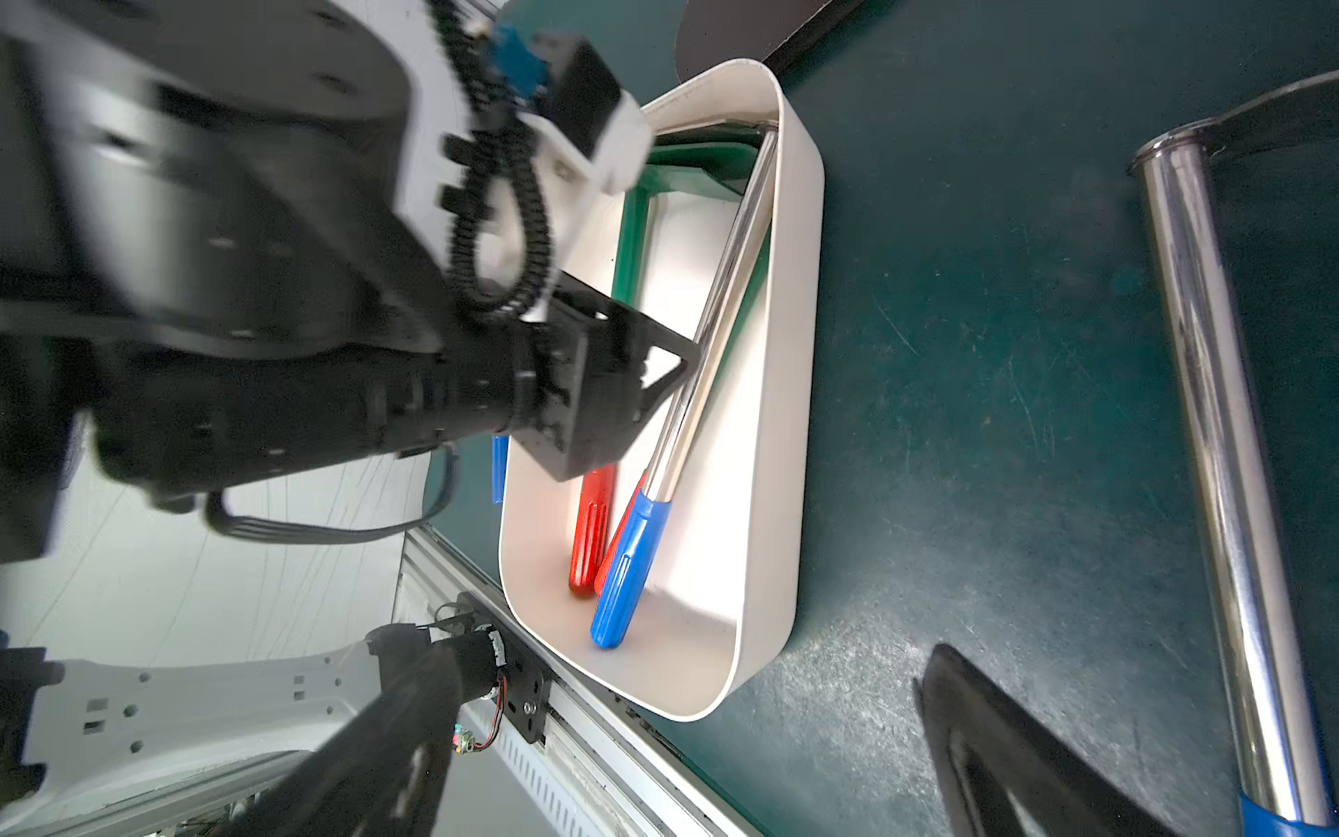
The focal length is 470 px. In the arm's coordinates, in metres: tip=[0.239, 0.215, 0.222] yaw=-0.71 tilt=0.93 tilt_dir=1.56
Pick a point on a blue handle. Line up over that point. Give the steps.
Blue handle: pixel (644, 530)
Where the gripper would land: (940, 574)
Offset right in the picture ≈ -0.175 m
Offset up in the picture ≈ 0.016 m
Picture right, in the arm's axes = (cos(yaw), sin(yaw)) = (cos(-0.71), sin(-0.71)) = (0.758, -0.652)
Picture up, in the arm's axes = (-sin(yaw), cos(yaw)) = (0.652, 0.758)
Move = offset right × picture right + offset up × picture up = -0.175 × (0.758, -0.652) + 0.016 × (0.652, 0.758) = (-0.122, 0.126) m
Target = tip + move = (0.239, 0.215) + (-0.122, 0.126) = (0.117, 0.341) m
Length of the move = √((-0.122)² + 0.126²) = 0.175 m
Lined up already (within 0.02 m)? 0.175 ≥ 0.02, so no
